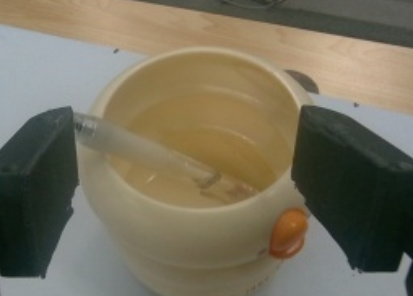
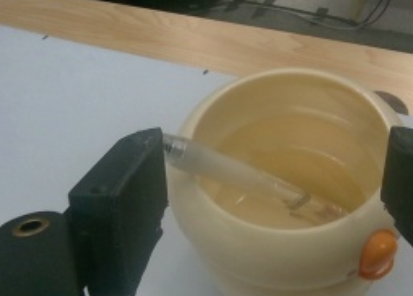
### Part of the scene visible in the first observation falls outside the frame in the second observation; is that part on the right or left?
right

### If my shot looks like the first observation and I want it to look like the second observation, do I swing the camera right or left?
left

